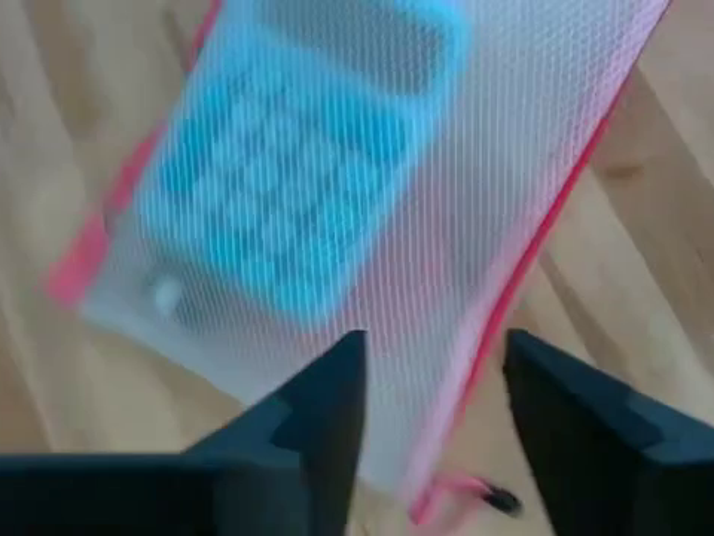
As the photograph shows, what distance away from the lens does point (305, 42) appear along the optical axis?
0.710ft

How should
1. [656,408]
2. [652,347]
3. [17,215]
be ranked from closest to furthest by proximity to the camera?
[656,408] < [652,347] < [17,215]

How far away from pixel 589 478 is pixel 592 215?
18.8cm

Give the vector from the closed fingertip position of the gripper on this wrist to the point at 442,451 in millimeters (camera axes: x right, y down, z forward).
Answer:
(25, 76, 137)

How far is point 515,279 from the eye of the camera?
0.770 ft

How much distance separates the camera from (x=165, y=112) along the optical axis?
30.5 centimetres

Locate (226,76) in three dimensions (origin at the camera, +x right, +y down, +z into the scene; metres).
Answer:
(-0.059, -0.087, 0.224)

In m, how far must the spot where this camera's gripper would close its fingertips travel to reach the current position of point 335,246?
0.11

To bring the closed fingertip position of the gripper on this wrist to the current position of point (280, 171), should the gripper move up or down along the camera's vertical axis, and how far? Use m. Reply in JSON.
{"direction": "up", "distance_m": 0.061}

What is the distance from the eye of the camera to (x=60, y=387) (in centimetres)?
31.4

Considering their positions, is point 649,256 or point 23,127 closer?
point 649,256

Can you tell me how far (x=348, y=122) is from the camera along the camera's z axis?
212 millimetres

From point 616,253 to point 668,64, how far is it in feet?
0.32

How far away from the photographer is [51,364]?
0.32m

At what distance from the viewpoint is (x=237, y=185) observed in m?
0.22

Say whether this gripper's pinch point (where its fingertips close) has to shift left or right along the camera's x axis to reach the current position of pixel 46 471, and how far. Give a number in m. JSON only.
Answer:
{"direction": "left", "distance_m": 0.042}

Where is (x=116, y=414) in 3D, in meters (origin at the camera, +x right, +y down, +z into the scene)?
(-0.144, 0.088, 0.301)

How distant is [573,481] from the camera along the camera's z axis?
0.07 metres

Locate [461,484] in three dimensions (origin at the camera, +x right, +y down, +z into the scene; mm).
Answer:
(54, 110, 241)

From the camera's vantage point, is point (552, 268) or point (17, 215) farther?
point (17, 215)

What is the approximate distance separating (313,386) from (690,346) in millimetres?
211

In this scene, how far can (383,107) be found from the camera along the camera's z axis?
21.0cm

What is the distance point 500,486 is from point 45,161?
1.116 ft

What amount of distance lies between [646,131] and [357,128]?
0.14 meters

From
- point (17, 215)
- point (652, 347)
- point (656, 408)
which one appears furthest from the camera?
point (17, 215)

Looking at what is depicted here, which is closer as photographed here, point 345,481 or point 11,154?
point 345,481

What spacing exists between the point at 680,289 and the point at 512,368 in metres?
0.17
